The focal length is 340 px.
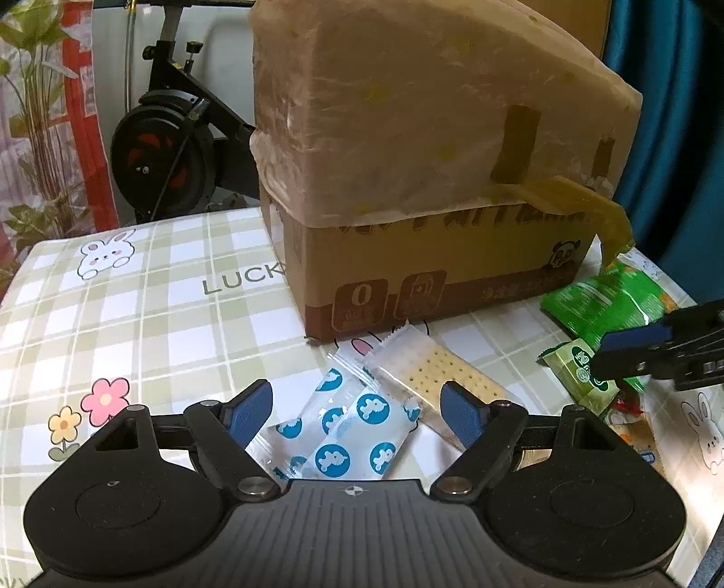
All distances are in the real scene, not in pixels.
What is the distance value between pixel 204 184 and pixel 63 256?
0.82m

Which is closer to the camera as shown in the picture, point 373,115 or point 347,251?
point 373,115

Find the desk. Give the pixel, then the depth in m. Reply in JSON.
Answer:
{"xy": [150, 317], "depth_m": 0.221}

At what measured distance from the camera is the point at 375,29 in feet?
0.30

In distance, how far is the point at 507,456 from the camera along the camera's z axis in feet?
0.23

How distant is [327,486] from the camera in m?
0.06

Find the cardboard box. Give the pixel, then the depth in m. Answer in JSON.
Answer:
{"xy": [435, 190], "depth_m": 0.159}

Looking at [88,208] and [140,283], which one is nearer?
[140,283]

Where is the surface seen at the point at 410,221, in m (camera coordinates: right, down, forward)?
(0.029, -0.041, 0.170)

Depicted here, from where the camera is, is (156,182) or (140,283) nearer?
(140,283)

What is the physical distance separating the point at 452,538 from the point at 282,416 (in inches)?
5.71

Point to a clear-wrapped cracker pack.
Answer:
(437, 371)

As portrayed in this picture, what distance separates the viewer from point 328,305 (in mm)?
195

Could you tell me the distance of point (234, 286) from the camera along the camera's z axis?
0.25m

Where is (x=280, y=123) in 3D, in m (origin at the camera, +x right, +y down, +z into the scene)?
(-0.039, -0.094, 0.160)

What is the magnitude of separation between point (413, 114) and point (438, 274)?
107mm

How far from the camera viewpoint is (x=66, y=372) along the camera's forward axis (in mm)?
172

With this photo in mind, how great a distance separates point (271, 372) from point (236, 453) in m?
0.13

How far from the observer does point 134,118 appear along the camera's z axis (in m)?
0.81

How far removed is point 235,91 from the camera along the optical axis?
1001 mm
